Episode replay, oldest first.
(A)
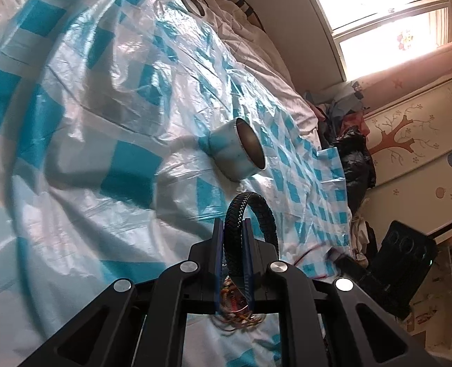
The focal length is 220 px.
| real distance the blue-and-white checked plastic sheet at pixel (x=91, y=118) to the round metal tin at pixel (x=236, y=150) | 20.2 centimeters |
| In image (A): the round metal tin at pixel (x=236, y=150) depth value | 30.8 centimeters |
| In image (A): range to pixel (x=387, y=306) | 17.9 centimeters |
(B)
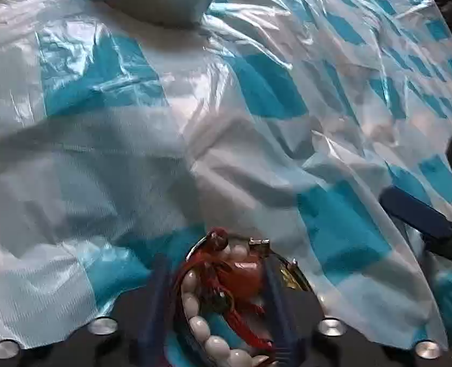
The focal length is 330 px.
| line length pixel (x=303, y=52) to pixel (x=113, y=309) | 24.9 centimeters |
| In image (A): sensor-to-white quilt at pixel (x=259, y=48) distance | 83.8 centimeters |
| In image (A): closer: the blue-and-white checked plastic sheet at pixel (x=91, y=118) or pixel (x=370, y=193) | the blue-and-white checked plastic sheet at pixel (x=91, y=118) |
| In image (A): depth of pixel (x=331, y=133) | 124.6 centimeters |
